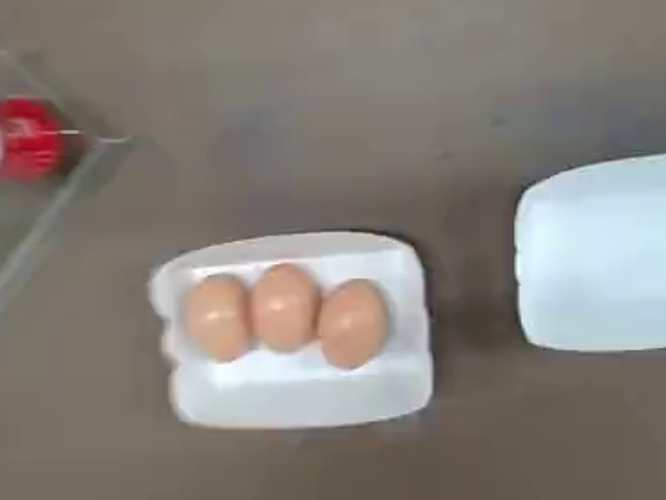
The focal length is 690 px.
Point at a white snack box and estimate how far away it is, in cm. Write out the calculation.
Location: (643, 254)
Endpoints: (642, 156), (642, 349)
Span in pixels = 349 − 156 = 193 px
Real span ≈ 12.3 cm
Depth = focal length × real span / span in pixels = 690 × 12.3 / 193 = 44.0 cm
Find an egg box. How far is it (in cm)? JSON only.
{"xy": [291, 327], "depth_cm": 43.5}
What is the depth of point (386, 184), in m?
0.44
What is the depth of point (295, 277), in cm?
43.8
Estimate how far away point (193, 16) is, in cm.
41.7
